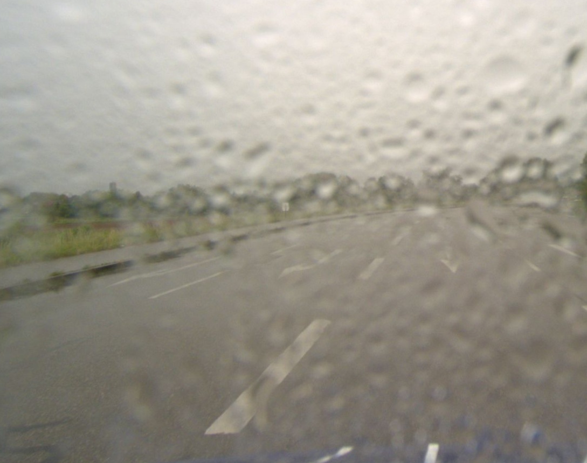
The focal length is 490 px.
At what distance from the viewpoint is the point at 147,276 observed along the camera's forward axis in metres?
13.0

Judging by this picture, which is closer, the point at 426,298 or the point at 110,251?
the point at 426,298

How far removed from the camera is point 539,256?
36.9ft

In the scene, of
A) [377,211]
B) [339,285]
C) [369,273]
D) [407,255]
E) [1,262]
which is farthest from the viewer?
[377,211]

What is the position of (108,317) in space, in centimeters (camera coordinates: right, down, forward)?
(-262, 129, 874)

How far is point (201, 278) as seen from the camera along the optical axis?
12062 millimetres

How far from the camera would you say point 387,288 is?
28.7ft

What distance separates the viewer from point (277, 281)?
418 inches

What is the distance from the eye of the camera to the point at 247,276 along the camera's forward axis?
11559 mm

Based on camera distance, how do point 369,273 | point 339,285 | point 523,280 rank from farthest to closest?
point 369,273 > point 339,285 > point 523,280

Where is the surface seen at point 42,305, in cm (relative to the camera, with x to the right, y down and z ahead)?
(-416, 126, 1046)

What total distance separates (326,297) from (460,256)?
17.4 feet

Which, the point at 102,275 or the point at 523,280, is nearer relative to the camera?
the point at 523,280

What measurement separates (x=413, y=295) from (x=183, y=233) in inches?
627

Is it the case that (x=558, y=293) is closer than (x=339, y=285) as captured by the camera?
Yes

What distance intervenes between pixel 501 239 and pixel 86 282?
1189 cm

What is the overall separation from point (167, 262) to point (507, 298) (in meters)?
11.3

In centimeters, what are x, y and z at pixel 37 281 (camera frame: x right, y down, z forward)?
(-513, 101, 1262)

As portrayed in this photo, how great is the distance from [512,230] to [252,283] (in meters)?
13.5

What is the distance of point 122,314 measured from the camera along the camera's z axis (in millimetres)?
8935

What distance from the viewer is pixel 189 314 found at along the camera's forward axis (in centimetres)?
831

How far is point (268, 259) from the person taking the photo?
14.6 meters

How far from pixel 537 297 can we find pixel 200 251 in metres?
12.9
